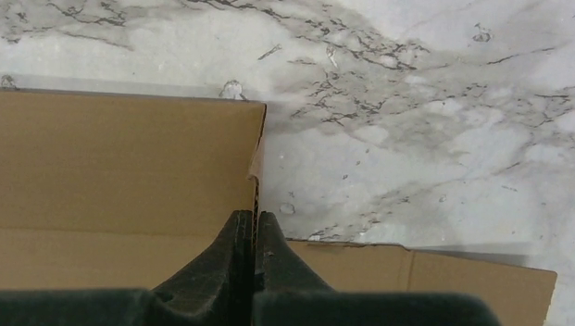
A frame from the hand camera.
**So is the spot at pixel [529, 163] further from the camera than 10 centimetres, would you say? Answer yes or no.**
yes

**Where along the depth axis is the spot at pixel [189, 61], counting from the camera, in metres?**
I'd estimate 0.15 metres.

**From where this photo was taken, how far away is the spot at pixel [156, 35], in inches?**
6 inches or so.

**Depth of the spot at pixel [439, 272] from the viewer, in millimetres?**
Looks like 182 millimetres.

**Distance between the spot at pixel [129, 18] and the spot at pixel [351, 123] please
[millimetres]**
approx 94 millimetres

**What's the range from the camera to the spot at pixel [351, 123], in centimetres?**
16 centimetres, roughly.

